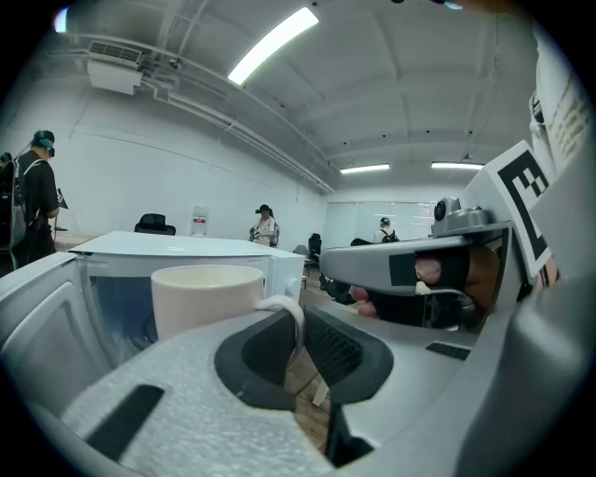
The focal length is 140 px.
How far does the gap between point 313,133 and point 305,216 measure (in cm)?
236.6

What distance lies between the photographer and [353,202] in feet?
14.022

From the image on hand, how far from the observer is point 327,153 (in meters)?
3.681

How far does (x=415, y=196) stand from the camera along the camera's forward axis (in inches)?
124.13

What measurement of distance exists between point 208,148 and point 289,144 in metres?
1.899

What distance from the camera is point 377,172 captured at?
3.782 metres

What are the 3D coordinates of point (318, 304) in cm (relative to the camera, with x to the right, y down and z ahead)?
(10.4, 33.3, 65.4)

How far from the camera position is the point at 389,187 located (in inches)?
141.19

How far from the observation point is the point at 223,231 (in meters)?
2.456

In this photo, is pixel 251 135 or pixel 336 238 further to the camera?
pixel 336 238

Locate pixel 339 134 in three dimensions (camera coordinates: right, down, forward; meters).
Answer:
(1.049, -2.600, 3.032)

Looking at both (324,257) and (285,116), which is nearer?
(324,257)

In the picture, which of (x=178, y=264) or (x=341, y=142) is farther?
(x=341, y=142)

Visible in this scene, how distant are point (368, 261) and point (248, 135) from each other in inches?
114.31

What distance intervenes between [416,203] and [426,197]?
1.080 feet

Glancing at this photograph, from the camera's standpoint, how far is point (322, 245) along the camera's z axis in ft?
16.141

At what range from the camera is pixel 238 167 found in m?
2.536
